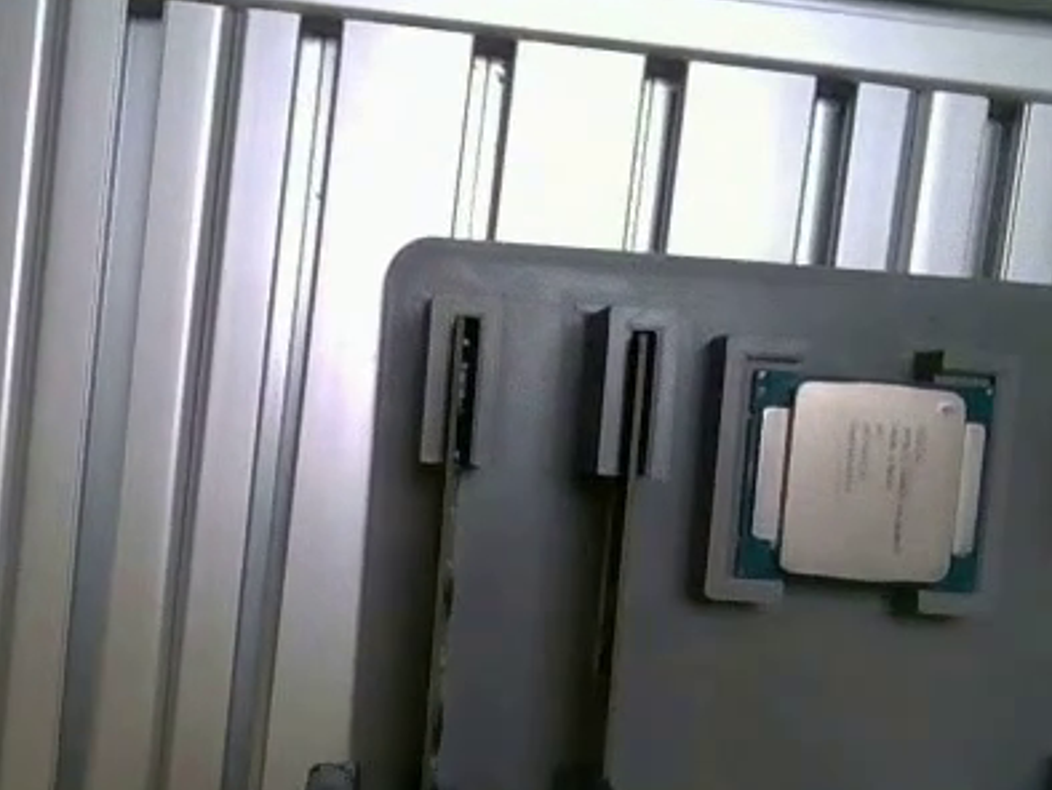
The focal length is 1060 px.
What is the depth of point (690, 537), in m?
0.23
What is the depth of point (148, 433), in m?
0.24
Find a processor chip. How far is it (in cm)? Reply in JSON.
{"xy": [874, 503], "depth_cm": 22.3}
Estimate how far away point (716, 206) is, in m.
0.24
